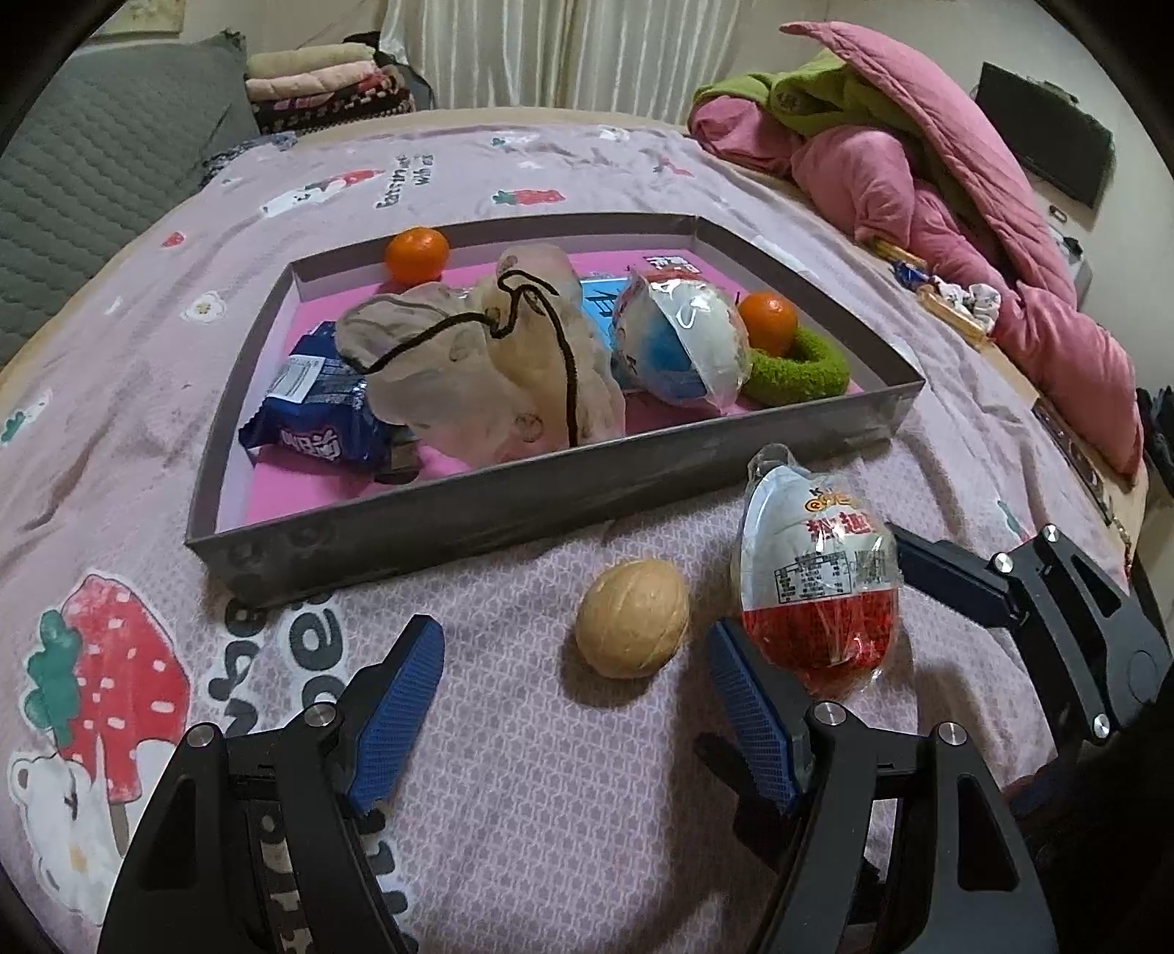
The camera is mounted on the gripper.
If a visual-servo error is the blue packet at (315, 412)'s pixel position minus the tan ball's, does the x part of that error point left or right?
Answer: Left.
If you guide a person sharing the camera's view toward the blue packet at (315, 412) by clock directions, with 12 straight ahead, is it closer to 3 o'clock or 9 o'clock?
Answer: 9 o'clock.
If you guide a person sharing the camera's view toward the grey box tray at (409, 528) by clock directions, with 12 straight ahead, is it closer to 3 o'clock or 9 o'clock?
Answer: 9 o'clock.
